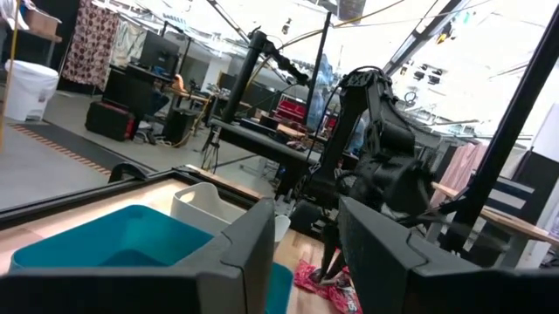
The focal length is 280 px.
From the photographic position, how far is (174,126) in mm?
4592

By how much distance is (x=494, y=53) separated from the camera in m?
3.677

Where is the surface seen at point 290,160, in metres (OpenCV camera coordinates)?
(0.032, 0.001, 1.084)

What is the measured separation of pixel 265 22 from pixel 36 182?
3700mm

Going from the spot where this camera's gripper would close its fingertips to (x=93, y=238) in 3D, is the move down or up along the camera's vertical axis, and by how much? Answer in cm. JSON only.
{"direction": "down", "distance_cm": 7.7}

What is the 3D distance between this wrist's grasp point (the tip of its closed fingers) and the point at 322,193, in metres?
0.602

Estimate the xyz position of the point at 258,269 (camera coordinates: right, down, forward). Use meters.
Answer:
(-0.006, 0.029, 0.074)

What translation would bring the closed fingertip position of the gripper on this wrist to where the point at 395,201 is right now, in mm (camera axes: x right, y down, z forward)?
(137, 34, 256)

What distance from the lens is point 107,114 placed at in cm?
376.0

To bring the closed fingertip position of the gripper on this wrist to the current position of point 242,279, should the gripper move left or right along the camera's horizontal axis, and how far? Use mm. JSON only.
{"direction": "left", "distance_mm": 18}

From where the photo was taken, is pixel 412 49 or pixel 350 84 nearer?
pixel 350 84

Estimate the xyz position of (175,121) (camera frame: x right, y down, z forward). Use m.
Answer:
(-1.715, -0.620, 4.574)

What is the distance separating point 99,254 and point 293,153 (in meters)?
0.787

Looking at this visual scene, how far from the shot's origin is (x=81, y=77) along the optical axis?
448.3cm

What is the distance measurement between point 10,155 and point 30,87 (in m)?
1.273

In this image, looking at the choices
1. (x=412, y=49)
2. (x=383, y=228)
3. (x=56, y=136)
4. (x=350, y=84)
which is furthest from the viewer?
(x=412, y=49)

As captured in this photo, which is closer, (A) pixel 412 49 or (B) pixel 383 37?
(A) pixel 412 49

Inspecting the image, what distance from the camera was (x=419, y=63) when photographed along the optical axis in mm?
4365

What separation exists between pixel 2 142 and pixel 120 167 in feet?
9.526

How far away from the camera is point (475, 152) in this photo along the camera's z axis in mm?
3682

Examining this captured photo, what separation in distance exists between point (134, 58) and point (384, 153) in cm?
472.7

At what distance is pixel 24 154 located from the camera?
2.487 meters

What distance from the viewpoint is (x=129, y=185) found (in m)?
0.592

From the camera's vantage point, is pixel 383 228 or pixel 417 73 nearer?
pixel 383 228

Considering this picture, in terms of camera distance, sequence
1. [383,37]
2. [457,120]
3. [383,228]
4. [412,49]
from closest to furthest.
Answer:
[383,228] < [412,49] < [383,37] < [457,120]

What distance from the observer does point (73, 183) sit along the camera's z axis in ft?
7.590

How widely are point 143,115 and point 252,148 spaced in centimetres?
344.8
